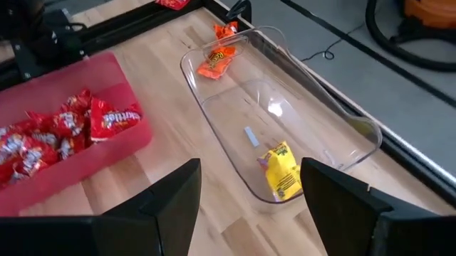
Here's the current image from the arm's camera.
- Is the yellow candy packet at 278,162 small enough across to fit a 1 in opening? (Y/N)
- N
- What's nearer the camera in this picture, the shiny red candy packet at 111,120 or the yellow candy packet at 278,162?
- the yellow candy packet
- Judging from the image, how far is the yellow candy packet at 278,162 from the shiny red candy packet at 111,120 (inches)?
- 10.8 in
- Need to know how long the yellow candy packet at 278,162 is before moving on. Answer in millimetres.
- 71 mm
